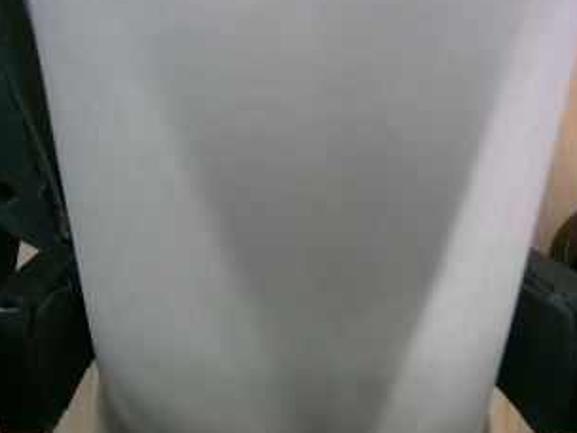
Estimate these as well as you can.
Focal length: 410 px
Query: Figure out the depth difference between the spot at pixel (x=551, y=209) and the closer spot at pixel (x=431, y=57)
Answer in a sentence.
Result: With the spot at pixel (x=431, y=57) set to zero depth, the spot at pixel (x=551, y=209) sits at 7.4 inches.
Query: In this picture, how far from the camera is the spot at pixel (x=572, y=420)? Answer in a sentence.
Result: In this image, the depth of the spot at pixel (x=572, y=420) is roughly 2.8 inches.
Query: distance camera the spot at pixel (x=543, y=321)
Answer in a sentence.
Result: From the lens, the spot at pixel (x=543, y=321) is about 2.8 inches away.
Query: What's the distance to the spot at pixel (x=418, y=27) from the camera position? Answer in a sentence.
Result: From the lens, the spot at pixel (x=418, y=27) is about 1.6 inches away.
